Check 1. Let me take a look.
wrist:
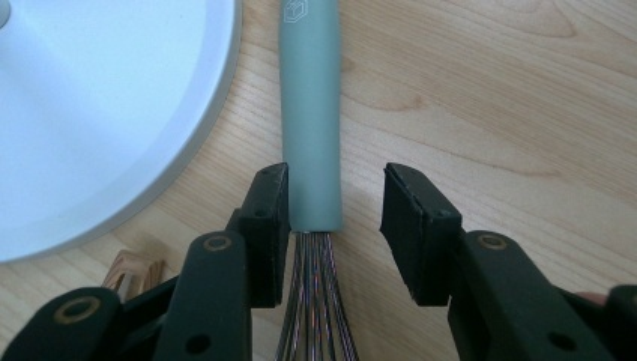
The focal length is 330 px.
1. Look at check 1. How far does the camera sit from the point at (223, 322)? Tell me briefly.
It's roughly 2.0 inches from the lens.
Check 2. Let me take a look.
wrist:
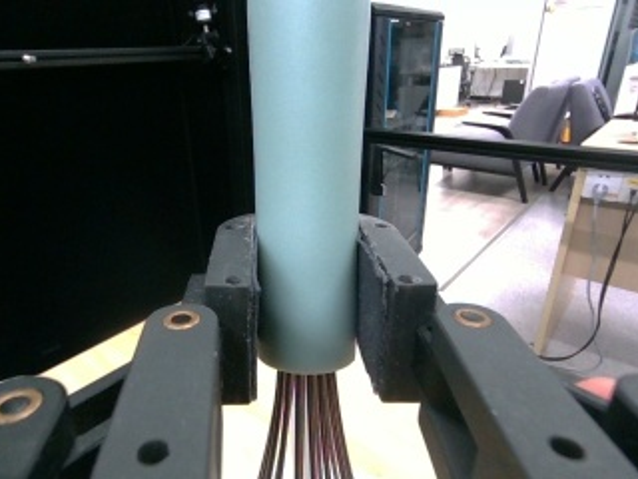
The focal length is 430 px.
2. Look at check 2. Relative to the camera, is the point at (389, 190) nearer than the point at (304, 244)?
No.
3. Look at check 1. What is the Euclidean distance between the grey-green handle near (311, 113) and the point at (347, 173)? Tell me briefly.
About 1.7 inches apart.
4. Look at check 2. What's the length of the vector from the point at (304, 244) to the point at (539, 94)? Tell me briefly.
125.3 inches or so.
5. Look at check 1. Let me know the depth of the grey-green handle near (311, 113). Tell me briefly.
That's 4.0 inches.
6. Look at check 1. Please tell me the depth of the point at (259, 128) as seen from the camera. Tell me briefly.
It's 5.5 inches away.
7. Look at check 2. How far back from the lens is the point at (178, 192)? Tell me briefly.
Close to 55.1 inches.
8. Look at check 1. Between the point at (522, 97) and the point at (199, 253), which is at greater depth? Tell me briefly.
The point at (522, 97), it's more distant.
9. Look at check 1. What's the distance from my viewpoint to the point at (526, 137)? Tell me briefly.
Roughly 5.5 inches.
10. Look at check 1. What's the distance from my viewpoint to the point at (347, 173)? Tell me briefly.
Estimated at 5.4 inches.
